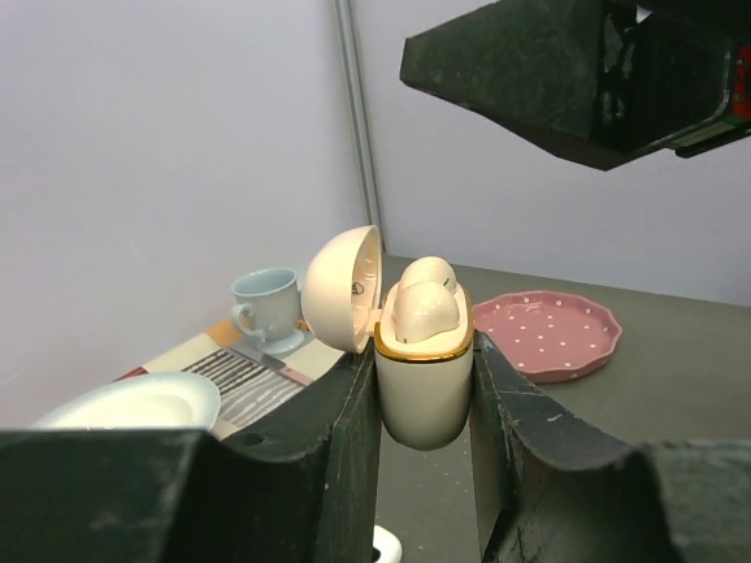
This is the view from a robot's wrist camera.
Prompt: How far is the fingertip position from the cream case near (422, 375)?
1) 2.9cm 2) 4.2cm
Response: 2)

